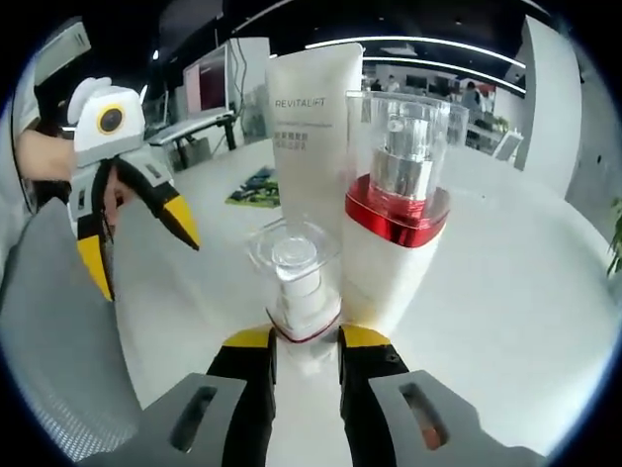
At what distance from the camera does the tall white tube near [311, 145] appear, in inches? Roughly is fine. Approximately 4 inches.
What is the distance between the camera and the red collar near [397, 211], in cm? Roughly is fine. Around 6 centimeters.
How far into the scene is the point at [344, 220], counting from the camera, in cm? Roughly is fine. That's 8 centimeters.
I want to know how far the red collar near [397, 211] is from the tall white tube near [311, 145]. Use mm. approx 50 millimeters
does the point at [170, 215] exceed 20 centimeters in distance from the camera Nope.
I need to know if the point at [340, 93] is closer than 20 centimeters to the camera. Yep.
